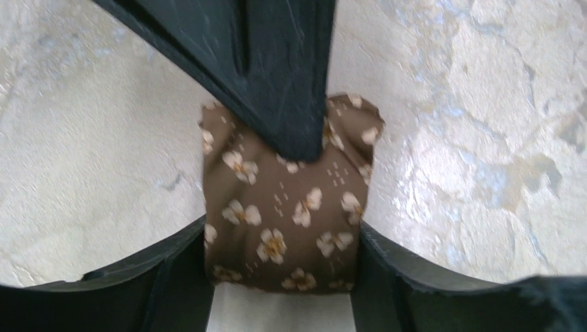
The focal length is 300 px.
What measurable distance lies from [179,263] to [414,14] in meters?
0.179

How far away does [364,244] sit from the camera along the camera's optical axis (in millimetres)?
102

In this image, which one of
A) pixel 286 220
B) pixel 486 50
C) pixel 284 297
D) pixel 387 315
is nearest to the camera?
pixel 387 315

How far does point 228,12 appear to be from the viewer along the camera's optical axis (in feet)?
0.238

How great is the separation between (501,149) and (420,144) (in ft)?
0.147

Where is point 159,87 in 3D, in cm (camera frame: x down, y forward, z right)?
(-4.4, 16.6, -7.7)

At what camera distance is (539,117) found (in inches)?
6.49

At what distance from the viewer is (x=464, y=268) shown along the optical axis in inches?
6.00

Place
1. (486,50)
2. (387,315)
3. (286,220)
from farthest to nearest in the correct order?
(486,50)
(286,220)
(387,315)

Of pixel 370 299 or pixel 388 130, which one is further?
pixel 388 130

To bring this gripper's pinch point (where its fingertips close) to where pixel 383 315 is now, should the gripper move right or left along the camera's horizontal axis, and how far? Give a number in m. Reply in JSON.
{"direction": "right", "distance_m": 0.031}

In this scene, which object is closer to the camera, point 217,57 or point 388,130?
point 217,57

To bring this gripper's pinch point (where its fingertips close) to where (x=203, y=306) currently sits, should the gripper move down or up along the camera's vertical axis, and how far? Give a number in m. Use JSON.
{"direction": "down", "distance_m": 0.030}

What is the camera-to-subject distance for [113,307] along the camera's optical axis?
0.059m

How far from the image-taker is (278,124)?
0.091 meters

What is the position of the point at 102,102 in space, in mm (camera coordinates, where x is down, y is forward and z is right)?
(-36, 164, -108)

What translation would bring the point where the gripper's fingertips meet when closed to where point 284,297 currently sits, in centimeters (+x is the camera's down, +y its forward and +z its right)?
(4.1, 0.1, 0.1)

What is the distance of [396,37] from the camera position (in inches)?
6.75

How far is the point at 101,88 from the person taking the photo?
165mm

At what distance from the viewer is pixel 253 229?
0.100m

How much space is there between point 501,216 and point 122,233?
19.9cm

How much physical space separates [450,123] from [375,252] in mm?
106

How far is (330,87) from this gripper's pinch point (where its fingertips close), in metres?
0.076

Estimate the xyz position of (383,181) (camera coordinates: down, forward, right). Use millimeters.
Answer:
(8, 159, 46)

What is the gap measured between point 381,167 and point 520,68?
10.1 cm

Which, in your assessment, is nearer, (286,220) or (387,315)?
(387,315)

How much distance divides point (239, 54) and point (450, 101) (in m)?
0.133
